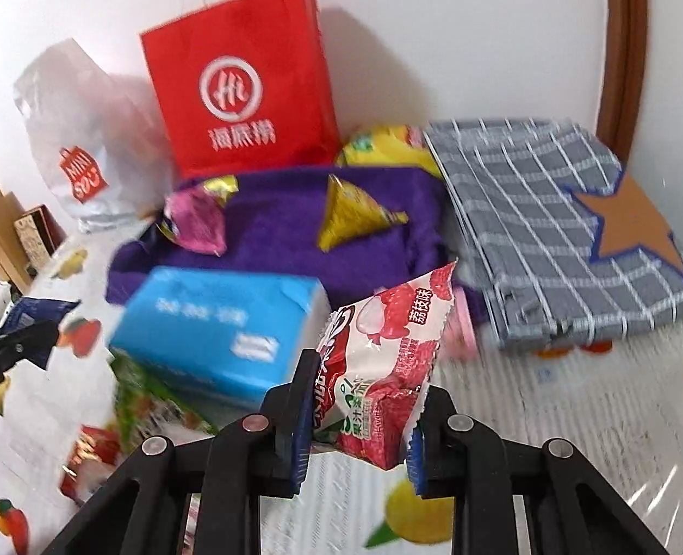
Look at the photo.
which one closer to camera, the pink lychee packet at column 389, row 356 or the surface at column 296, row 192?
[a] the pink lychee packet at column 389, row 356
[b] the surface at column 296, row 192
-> a
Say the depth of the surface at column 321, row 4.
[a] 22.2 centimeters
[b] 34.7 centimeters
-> b
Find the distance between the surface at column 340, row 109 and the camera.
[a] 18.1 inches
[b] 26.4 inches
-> a
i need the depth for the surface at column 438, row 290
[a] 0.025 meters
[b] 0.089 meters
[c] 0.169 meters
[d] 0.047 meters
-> b
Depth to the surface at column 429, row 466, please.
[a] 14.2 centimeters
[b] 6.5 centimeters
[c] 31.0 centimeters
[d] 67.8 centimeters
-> b
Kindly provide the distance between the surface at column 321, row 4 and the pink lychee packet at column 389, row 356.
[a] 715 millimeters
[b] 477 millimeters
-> b
